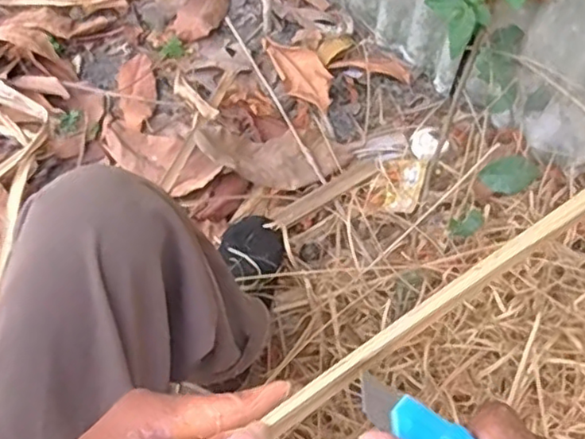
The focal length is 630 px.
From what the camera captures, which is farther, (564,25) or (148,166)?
(148,166)

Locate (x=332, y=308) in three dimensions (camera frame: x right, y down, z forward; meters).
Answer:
(0.053, 0.116, 0.823)

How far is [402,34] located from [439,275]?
1.532 feet

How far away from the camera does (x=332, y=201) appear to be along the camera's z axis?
3.060ft

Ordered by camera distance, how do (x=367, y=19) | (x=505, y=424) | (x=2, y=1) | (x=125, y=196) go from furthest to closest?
(x=2, y=1)
(x=367, y=19)
(x=125, y=196)
(x=505, y=424)

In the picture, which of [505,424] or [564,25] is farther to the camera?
[564,25]

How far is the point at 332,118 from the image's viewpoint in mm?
1035

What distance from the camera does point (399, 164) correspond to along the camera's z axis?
3.155 ft

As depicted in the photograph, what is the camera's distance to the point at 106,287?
1.345ft

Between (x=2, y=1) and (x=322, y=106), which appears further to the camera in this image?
(x=2, y=1)

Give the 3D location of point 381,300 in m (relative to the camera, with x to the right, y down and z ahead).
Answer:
(0.117, 0.107, 0.827)

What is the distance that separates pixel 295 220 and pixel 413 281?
205 millimetres

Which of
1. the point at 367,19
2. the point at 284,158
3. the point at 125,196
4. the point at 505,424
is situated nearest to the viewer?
the point at 505,424

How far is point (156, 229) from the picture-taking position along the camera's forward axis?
0.433m

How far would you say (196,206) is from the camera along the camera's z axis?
926mm

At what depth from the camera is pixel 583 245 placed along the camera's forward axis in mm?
831

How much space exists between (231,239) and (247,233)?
0.079 ft

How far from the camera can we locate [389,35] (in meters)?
1.088

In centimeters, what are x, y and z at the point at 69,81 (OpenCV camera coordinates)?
(-39.5, -24.4, 111.0)

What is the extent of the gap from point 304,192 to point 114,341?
0.563 m

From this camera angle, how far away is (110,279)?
0.411m

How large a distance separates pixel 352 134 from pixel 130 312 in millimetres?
670

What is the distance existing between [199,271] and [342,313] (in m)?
0.382
